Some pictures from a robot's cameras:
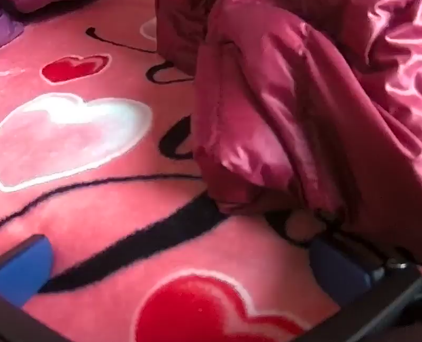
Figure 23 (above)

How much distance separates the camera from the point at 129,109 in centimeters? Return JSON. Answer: {"answer_cm": 22.1}
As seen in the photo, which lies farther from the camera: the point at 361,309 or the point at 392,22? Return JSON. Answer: {"answer": "point at 392,22"}
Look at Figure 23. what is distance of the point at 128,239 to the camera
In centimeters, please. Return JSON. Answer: {"answer_cm": 14.6}
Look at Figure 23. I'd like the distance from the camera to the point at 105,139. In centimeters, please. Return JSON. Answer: {"answer_cm": 20.0}
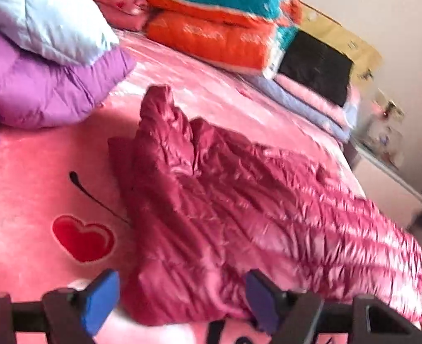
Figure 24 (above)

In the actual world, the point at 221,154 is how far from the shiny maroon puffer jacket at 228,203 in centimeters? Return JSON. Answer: {"answer_cm": 9.3}
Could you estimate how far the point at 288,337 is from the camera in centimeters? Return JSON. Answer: {"answer_cm": 7.0}
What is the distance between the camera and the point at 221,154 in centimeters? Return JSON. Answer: {"answer_cm": 34.9}
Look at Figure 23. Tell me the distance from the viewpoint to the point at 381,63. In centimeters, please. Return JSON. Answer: {"answer_cm": 11.9}
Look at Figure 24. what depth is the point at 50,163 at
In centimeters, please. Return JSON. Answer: {"answer_cm": 28.3}
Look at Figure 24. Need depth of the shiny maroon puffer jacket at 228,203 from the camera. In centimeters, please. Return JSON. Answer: {"answer_cm": 26.9}
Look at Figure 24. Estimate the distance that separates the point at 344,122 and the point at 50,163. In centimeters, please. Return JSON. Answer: {"answer_cm": 129.2}
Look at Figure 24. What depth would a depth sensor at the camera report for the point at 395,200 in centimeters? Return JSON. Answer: {"answer_cm": 138.5}
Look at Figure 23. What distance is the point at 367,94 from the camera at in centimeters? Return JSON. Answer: {"answer_cm": 11.7}
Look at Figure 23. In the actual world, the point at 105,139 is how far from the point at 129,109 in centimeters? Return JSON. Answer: {"answer_cm": 2.9}
